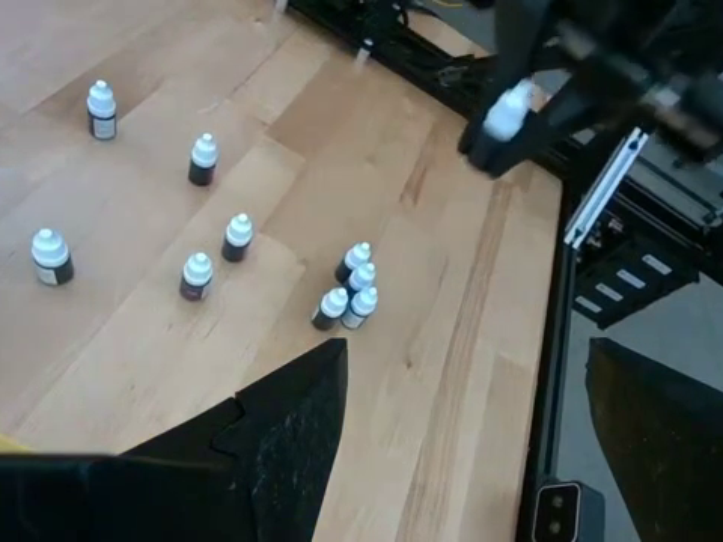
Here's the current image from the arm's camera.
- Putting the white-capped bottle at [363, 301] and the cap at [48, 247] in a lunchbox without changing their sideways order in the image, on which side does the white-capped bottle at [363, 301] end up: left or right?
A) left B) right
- B
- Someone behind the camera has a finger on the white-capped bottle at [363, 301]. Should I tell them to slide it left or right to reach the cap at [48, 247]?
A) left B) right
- A
